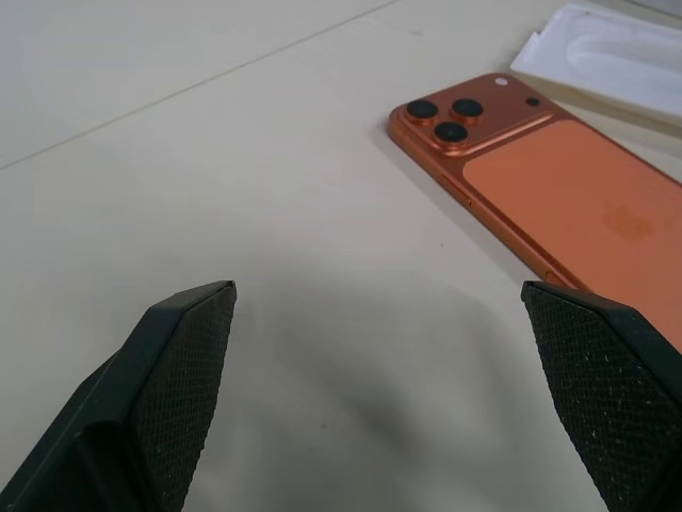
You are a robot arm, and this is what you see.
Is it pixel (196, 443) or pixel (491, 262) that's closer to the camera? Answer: pixel (196, 443)
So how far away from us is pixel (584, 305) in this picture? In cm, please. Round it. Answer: 8 centimeters
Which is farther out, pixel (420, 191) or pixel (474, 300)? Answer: pixel (420, 191)
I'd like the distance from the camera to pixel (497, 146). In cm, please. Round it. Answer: 17 centimeters
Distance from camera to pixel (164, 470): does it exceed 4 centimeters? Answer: yes
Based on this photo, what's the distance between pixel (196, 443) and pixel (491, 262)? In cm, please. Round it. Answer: 11 centimeters
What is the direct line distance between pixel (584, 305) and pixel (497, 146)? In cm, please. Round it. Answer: 11 centimeters
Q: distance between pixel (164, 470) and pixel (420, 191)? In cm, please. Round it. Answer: 14 centimeters
